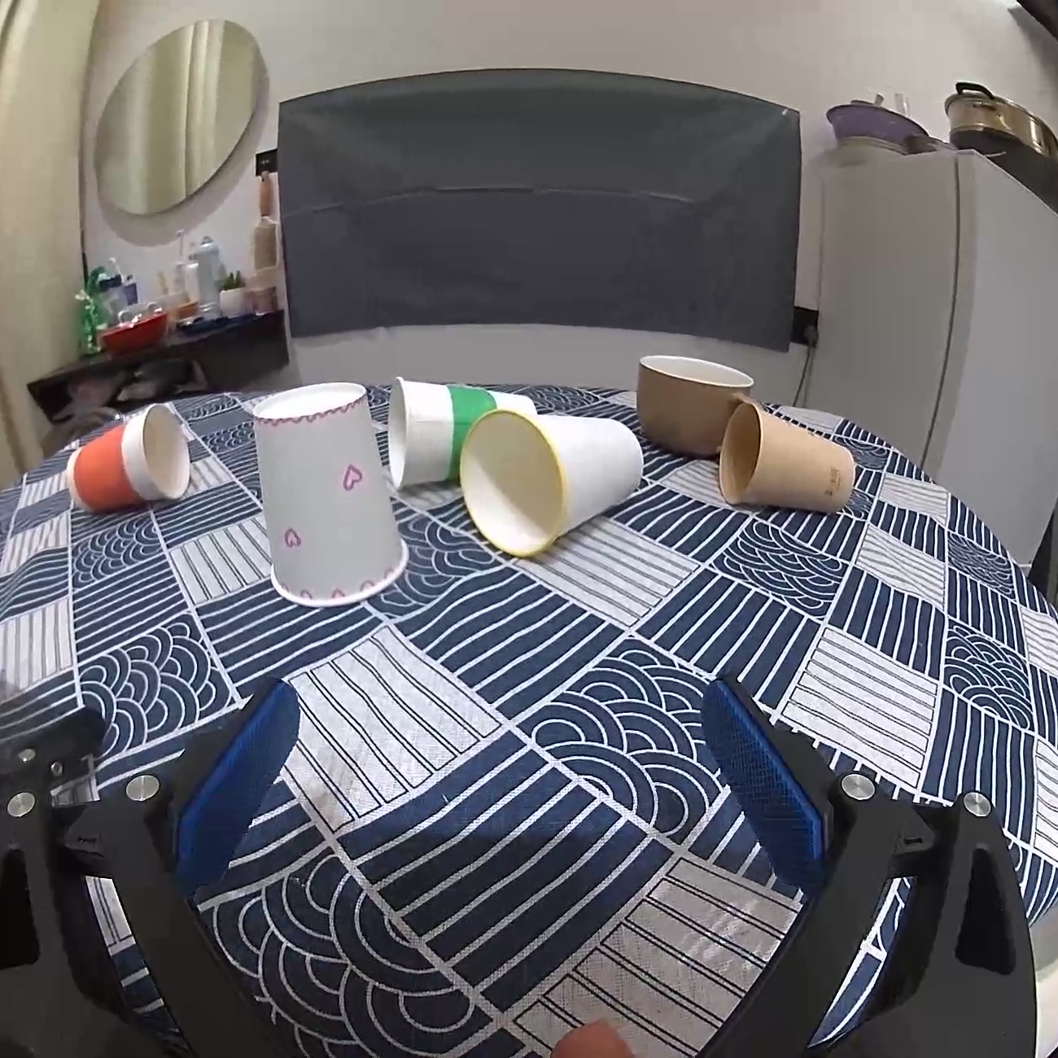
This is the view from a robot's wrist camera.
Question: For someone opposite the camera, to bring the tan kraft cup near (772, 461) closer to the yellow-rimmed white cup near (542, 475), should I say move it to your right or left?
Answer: right

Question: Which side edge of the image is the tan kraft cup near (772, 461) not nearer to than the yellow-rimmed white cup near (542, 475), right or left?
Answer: left

